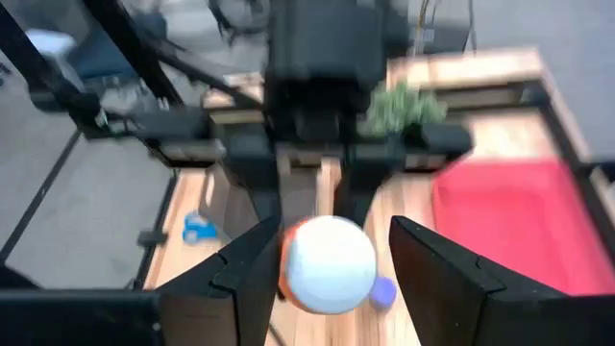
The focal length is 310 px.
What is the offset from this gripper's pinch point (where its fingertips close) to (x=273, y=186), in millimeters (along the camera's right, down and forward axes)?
(-29, -12, 56)

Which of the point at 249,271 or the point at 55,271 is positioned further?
the point at 55,271

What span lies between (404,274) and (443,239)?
0.66 inches

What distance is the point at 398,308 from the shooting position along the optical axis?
45.5cm

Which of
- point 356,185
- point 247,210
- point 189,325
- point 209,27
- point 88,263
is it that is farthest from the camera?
point 209,27

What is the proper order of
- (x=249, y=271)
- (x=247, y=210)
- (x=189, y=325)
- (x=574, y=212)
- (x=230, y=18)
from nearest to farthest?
(x=189, y=325) → (x=249, y=271) → (x=574, y=212) → (x=247, y=210) → (x=230, y=18)

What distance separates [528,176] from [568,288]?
0.172 m

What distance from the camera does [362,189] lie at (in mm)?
171

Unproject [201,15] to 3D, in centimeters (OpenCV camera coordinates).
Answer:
(-96.1, -142.6, 278.9)

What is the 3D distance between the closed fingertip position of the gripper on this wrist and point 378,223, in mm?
442

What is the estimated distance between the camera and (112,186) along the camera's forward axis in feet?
5.971

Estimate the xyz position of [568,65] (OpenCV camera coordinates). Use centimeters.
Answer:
(150.0, -62.9, 178.9)

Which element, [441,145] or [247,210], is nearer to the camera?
[441,145]

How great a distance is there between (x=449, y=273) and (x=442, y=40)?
1920mm

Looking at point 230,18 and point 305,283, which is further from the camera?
point 230,18

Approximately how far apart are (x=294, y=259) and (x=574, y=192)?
531mm

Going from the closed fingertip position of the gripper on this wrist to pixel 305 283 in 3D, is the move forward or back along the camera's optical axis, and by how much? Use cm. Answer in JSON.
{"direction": "back", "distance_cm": 2.4}

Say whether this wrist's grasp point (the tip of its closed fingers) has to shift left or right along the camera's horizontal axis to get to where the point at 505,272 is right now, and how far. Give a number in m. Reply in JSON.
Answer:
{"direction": "right", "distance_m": 0.032}

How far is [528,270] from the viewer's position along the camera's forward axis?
0.453m

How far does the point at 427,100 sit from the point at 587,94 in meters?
1.776

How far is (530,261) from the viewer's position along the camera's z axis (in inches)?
18.07

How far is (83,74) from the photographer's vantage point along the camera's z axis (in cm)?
153.2

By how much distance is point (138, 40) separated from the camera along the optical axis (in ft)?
1.715

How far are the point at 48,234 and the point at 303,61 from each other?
2.176m

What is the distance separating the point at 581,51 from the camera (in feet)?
6.002

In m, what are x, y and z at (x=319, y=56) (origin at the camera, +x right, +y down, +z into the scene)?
(0.004, -0.047, 0.125)

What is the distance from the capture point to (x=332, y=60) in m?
0.125
